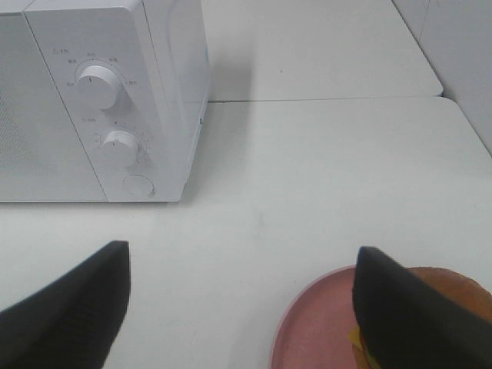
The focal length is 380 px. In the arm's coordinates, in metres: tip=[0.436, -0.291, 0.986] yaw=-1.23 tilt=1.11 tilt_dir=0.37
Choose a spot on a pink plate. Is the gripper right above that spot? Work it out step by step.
Pink plate: at (315, 331)
Spot straight below the gripper: below the image
Gap right in the image ~ 0.054 m
Gap up in the image ~ 0.070 m
Image right, in the arm's axes = (cos(yaw), sin(yaw)) = (cos(-1.23), sin(-1.23)) = (0.334, -0.942)
Image up, in the arm's axes = (-sin(yaw), cos(yaw)) = (0.942, 0.334)
Move = gap right * image right + gap up * image up = 0.054 * (0.334, -0.942) + 0.070 * (0.942, 0.334) = (0.084, -0.027) m
Goal = tip + move = (0.436, -0.291) + (0.084, -0.027) = (0.520, -0.318) m
Distance to move = sqrt(0.084**2 + (-0.027)**2) = 0.088 m
Lined up (within 0.02 m)? 0.088 >= 0.02, so no
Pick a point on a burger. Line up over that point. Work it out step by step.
Burger: at (461, 289)
Spot straight below the gripper: below the image
Gap right in the image ~ 0.148 m
Gap up in the image ~ 0.063 m
Image right, in the arm's axes = (cos(yaw), sin(yaw)) = (cos(-1.23), sin(-1.23)) = (0.334, -0.942)
Image up, in the arm's axes = (-sin(yaw), cos(yaw)) = (0.942, 0.334)
Move = gap right * image right + gap up * image up = 0.148 * (0.334, -0.942) + 0.063 * (0.942, 0.334) = (0.109, -0.118) m
Goal = tip + move = (0.436, -0.291) + (0.109, -0.118) = (0.545, -0.409) m
Distance to move = sqrt(0.109**2 + (-0.118)**2) = 0.161 m
Lined up before moving (within 0.02 m)? 0.161 >= 0.02, so no
